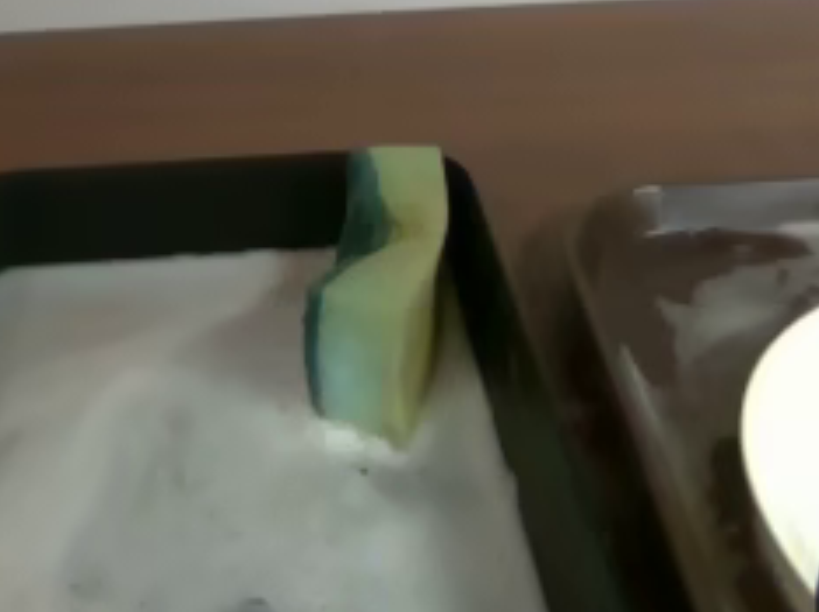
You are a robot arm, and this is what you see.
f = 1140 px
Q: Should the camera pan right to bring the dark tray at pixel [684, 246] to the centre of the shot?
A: yes
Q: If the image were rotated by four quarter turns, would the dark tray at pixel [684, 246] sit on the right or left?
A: right
